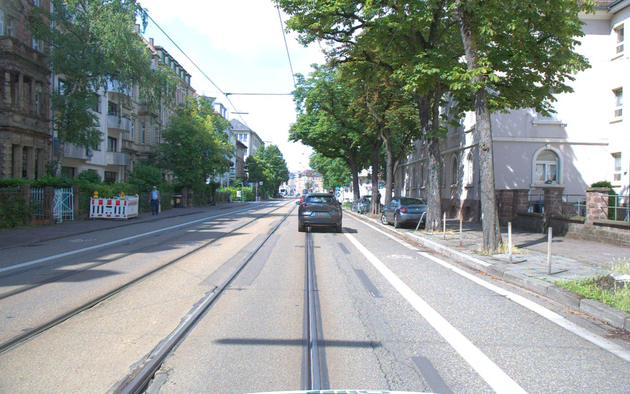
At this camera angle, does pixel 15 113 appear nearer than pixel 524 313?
No

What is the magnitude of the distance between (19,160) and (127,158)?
18048 mm

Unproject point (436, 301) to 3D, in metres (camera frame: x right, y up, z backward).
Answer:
(1.76, -1.54, -7.99)

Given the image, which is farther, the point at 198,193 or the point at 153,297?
the point at 198,193

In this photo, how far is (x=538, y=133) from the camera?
1044 inches

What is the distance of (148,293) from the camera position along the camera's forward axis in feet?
26.6

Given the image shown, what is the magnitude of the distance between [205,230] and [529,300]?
1602 cm

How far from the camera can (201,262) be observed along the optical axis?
11736 millimetres

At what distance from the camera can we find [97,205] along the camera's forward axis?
26534 mm

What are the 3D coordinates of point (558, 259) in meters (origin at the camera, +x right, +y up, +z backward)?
(5.49, -1.45, -12.22)

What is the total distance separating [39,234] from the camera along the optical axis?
60.2 ft

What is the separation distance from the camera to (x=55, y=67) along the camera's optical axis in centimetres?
3027

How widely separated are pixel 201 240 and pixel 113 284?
28.1ft

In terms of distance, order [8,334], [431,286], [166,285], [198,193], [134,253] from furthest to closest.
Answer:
[198,193]
[134,253]
[431,286]
[166,285]
[8,334]

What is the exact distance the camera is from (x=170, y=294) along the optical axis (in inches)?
317

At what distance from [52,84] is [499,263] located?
32.8 m

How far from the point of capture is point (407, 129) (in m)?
31.5

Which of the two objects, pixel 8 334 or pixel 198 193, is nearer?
pixel 8 334

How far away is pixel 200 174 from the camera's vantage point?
52.7m

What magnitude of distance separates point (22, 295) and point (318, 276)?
486 centimetres

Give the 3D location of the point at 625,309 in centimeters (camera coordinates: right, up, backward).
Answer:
(396, -143, -689)

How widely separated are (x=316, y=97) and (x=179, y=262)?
83.1 feet

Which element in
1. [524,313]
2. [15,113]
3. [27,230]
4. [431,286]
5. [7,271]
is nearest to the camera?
[524,313]
